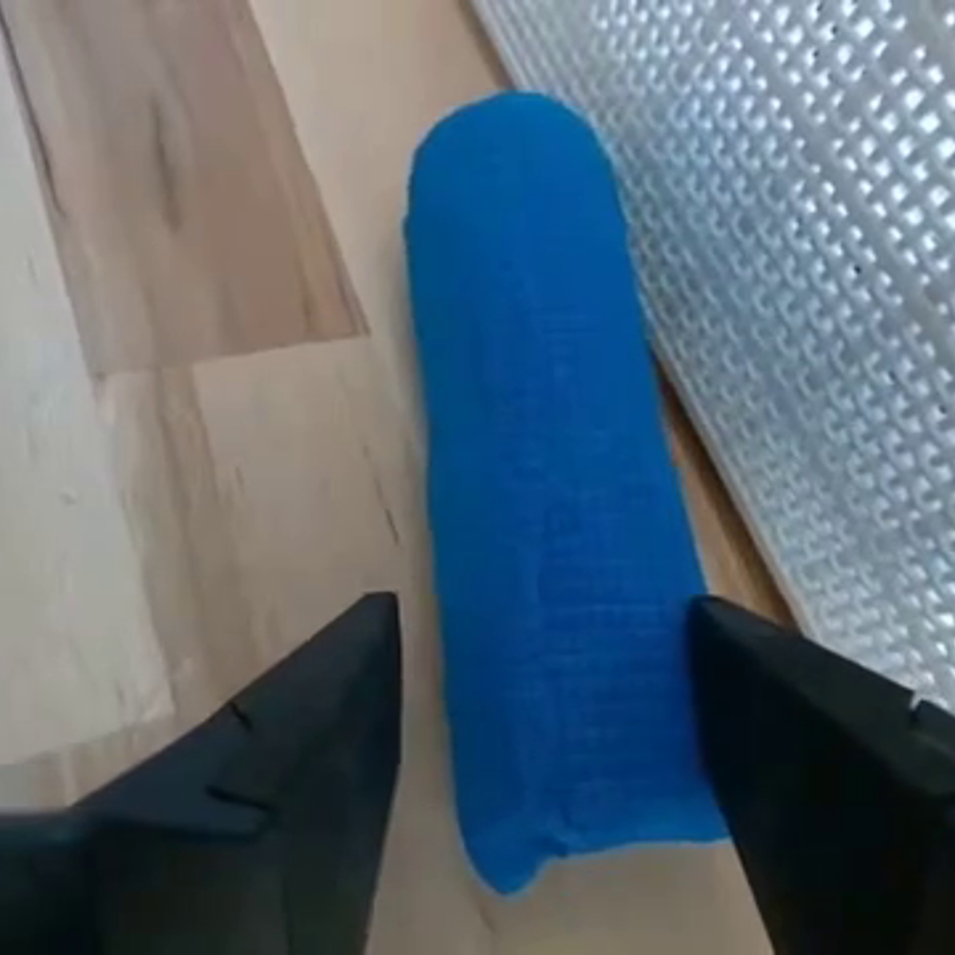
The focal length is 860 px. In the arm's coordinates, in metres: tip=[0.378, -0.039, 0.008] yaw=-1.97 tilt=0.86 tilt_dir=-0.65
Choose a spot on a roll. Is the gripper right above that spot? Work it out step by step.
Roll: at (545, 478)
Spot straight below the gripper: (551, 628)
Error right in the image ≈ -0.002 m
Error up in the image ≈ 0.019 m
Image right, in the arm's axes = (cos(yaw), sin(yaw)) = (cos(-1.97), sin(-1.97)) = (-0.389, -0.921)
Image up, in the arm's axes = (-sin(yaw), cos(yaw)) = (0.921, -0.389)
Move = error right × image right + error up × image up = -0.002 × (-0.389, -0.921) + 0.019 × (0.921, -0.389) = (0.018, -0.006) m
Goal = tip + move = (0.378, -0.039) + (0.018, -0.006) = (0.396, -0.045) m
Length of the move = √(0.018² + (-0.006)²) = 0.019 m
Lined up (within 0.02 m)? 0.019 < 0.02, so yes
